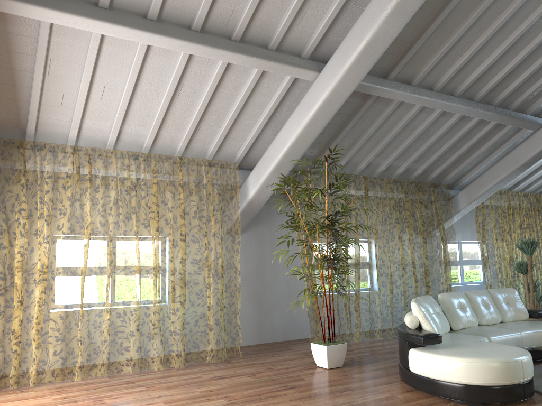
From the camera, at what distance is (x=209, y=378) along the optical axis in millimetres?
4965

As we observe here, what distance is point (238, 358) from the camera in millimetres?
6039

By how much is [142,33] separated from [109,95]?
42.7 inches

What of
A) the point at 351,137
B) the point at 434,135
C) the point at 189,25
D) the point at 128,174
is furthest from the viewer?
the point at 128,174

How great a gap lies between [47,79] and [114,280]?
8.07 metres

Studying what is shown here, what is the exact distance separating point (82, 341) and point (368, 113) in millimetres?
8744

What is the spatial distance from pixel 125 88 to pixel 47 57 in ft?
2.53

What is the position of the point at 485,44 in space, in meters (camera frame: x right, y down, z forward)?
(2.67, -1.97, 5.84)

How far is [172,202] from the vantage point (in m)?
12.0

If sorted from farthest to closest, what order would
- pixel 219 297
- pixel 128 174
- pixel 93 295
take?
pixel 128 174 → pixel 93 295 → pixel 219 297

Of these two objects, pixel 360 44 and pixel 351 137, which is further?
pixel 351 137

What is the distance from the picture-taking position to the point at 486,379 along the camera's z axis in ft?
12.2

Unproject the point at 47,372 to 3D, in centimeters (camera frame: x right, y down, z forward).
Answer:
(-534, 407, 1124)

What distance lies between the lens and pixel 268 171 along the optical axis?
5982 mm

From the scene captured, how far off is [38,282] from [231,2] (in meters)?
16.8

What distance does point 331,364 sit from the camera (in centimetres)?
524

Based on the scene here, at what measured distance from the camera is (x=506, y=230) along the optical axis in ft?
61.1

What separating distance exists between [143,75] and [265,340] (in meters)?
4.32

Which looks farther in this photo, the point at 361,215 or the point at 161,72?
the point at 361,215

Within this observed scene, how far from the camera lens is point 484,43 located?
572 centimetres

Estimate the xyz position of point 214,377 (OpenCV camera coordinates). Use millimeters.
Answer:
(-601, 1860, 5007)

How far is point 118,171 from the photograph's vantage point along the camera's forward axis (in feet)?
37.7
